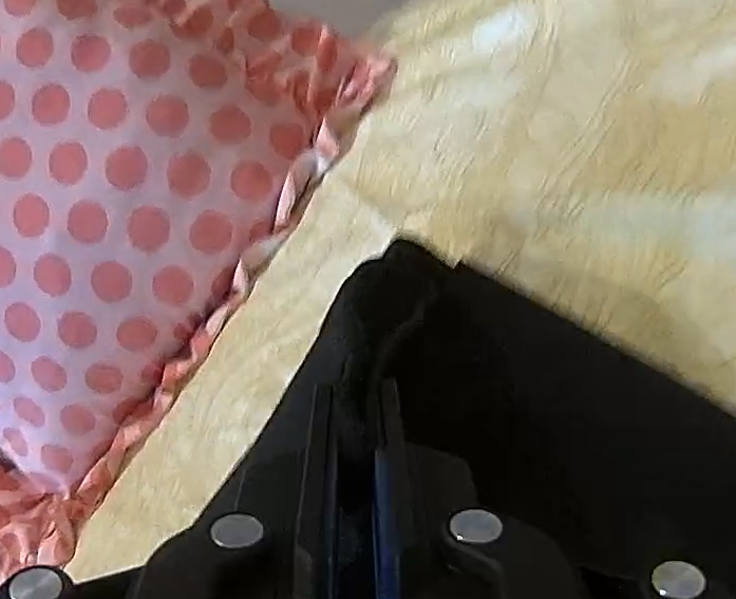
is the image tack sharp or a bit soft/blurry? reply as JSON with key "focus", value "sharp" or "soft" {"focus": "soft"}
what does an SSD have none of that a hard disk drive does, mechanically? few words Moving parts, like spinning platters
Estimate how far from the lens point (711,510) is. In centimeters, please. approx. 11.3 centimetres
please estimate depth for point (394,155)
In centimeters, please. approx. 33.1 centimetres
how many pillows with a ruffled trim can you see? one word One
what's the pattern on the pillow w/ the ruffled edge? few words Coral-pink polka dots on white
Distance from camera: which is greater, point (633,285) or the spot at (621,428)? point (633,285)
